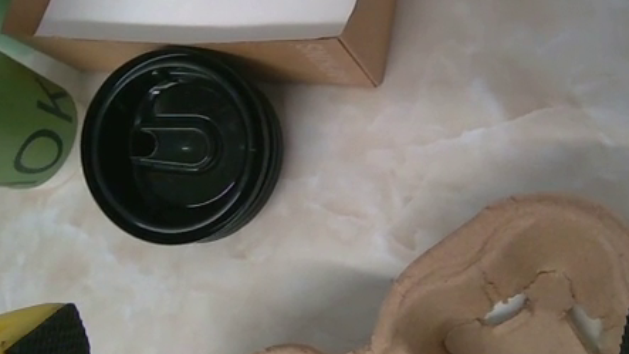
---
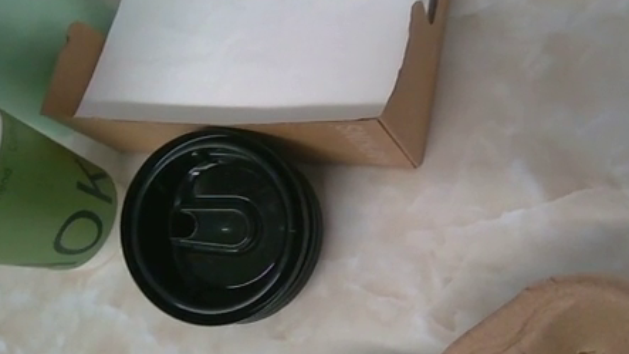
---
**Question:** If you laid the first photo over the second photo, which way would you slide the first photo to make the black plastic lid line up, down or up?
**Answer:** Down

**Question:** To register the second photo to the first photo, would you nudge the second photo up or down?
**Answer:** Up

